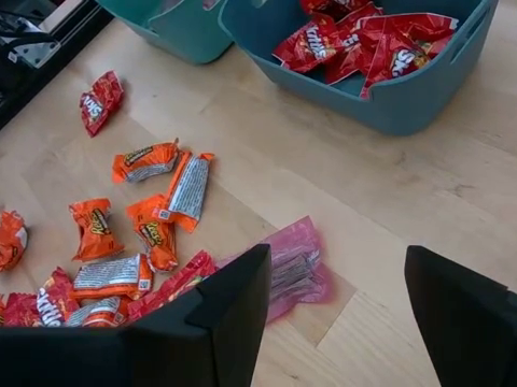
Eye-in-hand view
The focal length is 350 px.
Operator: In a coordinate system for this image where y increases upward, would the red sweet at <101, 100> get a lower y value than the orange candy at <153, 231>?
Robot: no
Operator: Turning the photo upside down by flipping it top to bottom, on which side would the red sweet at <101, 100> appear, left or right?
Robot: left
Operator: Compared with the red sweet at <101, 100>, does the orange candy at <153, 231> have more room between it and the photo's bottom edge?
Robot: no
